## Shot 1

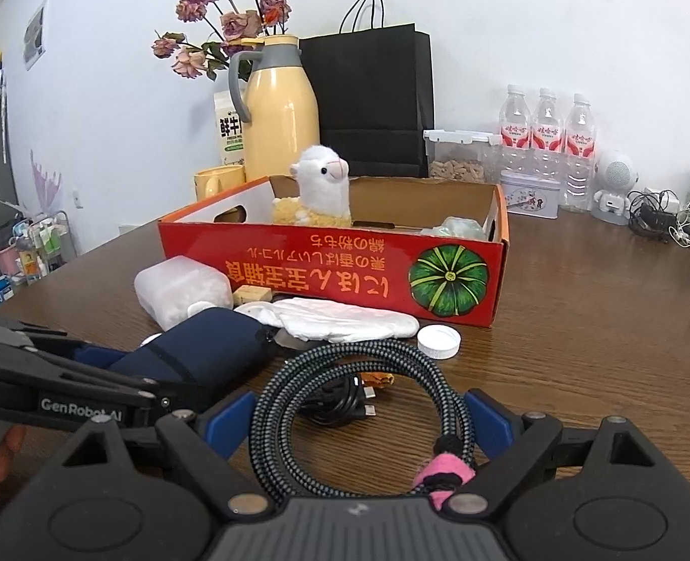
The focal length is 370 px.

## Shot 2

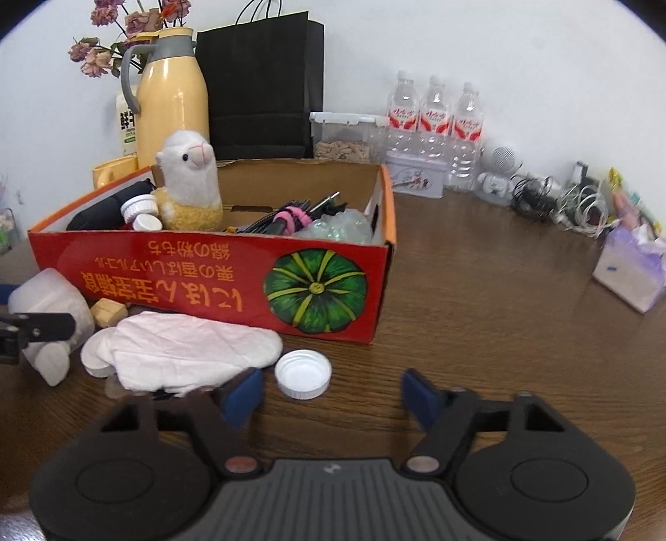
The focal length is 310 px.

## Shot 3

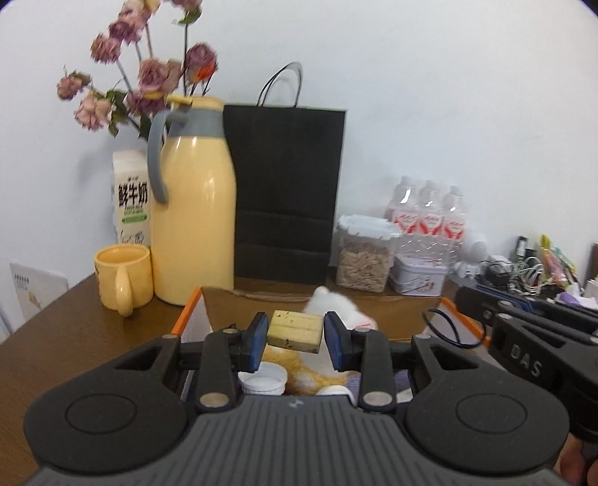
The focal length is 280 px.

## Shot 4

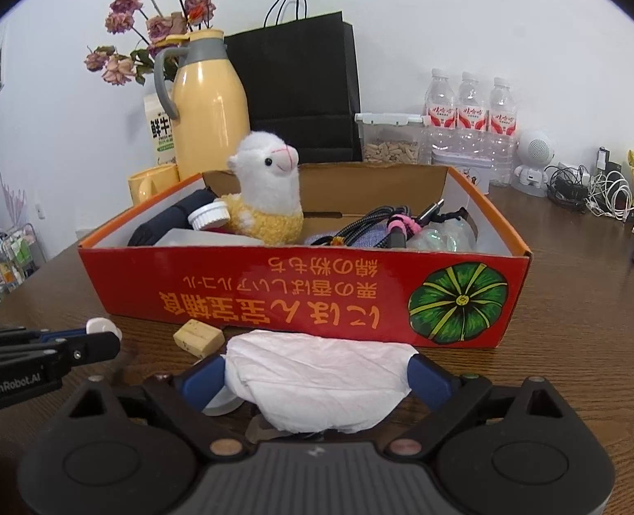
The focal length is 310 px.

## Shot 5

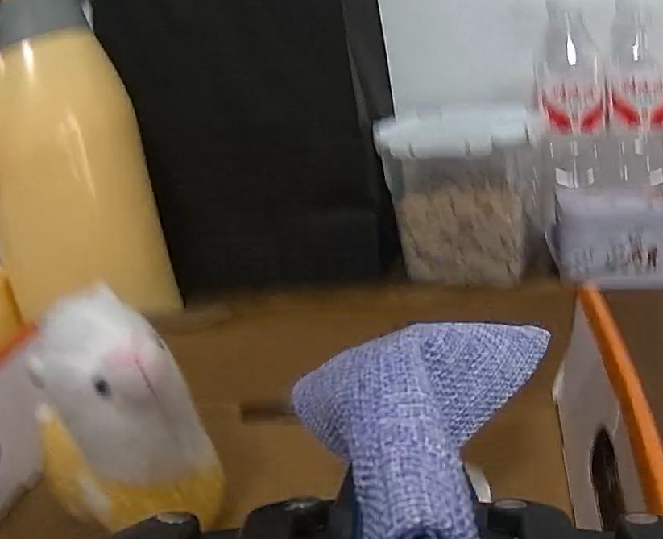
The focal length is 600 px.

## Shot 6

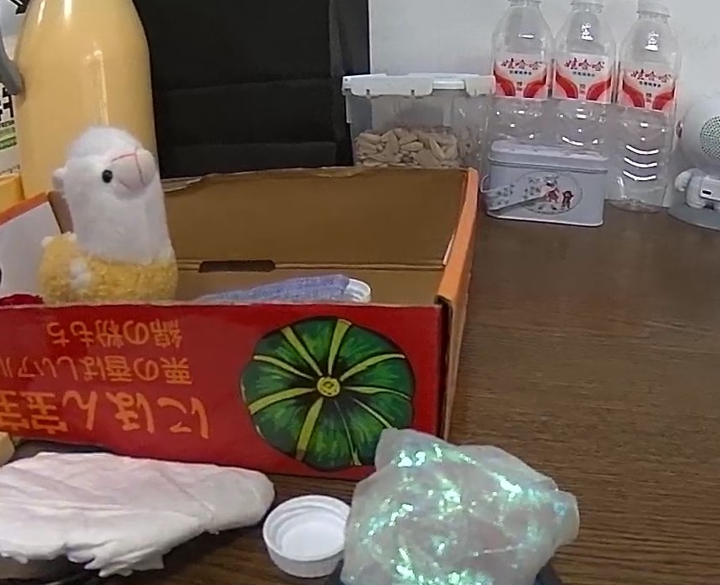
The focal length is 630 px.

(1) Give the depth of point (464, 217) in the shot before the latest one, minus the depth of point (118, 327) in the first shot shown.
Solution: 130 mm
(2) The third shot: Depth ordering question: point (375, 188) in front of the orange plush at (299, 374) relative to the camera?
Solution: no
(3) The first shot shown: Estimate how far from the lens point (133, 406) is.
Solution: 130 mm
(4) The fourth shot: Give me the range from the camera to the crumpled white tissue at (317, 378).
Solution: 129 mm
